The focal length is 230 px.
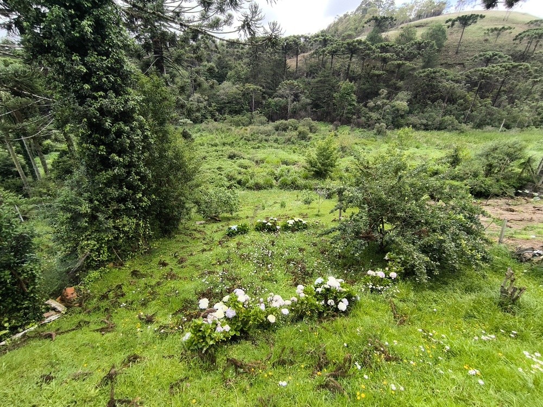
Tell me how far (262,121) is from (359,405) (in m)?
37.9

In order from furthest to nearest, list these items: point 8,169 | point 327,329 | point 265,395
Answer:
1. point 8,169
2. point 327,329
3. point 265,395

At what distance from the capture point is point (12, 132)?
11.7 m

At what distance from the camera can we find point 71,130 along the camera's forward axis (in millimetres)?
5316

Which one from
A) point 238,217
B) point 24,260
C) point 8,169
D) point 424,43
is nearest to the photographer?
point 24,260

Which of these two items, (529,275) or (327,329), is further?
(529,275)

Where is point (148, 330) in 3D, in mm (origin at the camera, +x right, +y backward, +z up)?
(-2007, -3680, -2078)

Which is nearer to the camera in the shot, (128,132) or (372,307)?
(372,307)

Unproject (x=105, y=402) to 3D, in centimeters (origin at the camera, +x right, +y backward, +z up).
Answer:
(-178, -241, -214)

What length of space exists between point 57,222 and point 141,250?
6.62 ft

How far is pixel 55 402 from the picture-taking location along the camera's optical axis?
7.93 ft

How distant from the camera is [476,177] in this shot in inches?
471

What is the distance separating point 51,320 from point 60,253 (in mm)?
1828

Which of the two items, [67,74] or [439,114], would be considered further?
[439,114]

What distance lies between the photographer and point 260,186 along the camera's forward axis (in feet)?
55.2

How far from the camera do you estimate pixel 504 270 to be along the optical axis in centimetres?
434

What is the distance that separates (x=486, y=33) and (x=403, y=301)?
81.5 meters

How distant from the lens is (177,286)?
5.09m

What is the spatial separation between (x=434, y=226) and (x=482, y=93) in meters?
49.4

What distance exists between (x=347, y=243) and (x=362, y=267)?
82 centimetres

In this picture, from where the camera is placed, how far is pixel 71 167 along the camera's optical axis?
6598mm

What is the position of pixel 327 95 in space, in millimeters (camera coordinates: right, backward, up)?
(9938, -39875, 19059)

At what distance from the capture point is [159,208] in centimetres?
724
